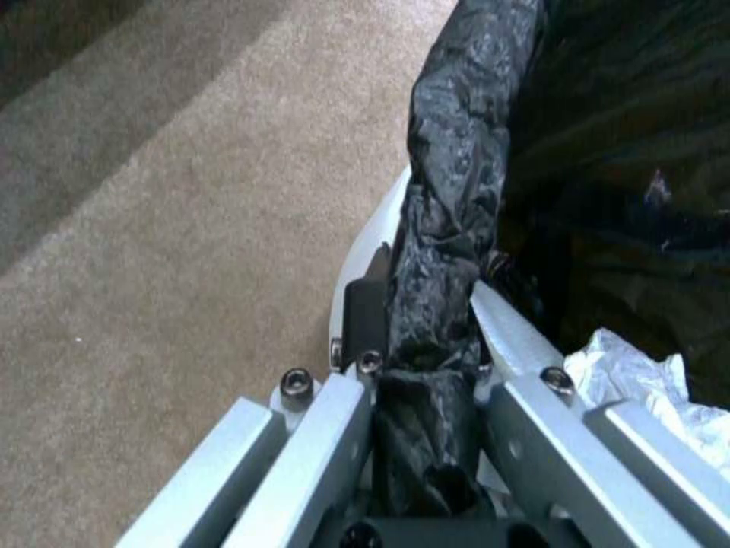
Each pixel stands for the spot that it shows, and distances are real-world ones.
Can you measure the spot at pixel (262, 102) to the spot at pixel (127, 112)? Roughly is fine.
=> 0.16 m
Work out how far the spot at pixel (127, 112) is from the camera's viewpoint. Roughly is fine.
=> 0.44 m
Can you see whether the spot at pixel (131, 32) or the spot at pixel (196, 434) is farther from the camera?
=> the spot at pixel (131, 32)
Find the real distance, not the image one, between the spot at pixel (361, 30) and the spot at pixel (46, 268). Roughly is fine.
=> 0.47 m
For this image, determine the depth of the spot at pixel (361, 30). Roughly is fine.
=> 0.58 m
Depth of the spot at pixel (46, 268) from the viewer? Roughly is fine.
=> 0.37 m
